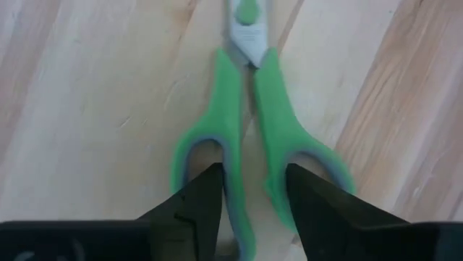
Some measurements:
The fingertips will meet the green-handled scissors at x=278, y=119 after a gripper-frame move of 0.4 in to the right, 0.9 in up and 0.3 in forward.
